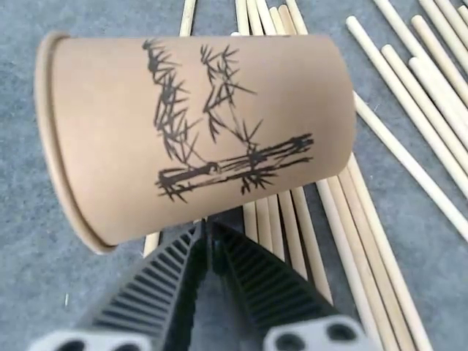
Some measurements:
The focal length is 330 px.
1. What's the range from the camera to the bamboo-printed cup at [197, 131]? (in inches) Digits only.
3.0
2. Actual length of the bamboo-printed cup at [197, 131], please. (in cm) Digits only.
8.1
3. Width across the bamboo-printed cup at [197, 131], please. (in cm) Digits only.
4.8
